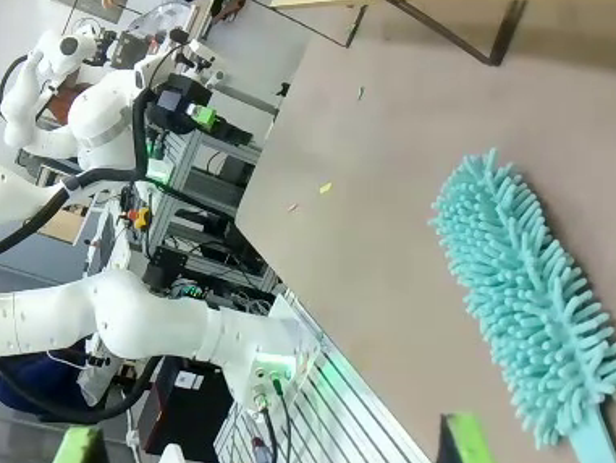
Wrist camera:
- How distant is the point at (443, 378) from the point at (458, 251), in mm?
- 131 mm.
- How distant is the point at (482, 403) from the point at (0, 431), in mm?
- 4557 mm.
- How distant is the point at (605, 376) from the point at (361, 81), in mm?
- 644 mm.
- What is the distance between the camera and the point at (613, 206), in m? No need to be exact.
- 0.47 m.
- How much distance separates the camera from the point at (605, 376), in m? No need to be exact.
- 0.42 m.
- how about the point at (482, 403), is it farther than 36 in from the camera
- No.
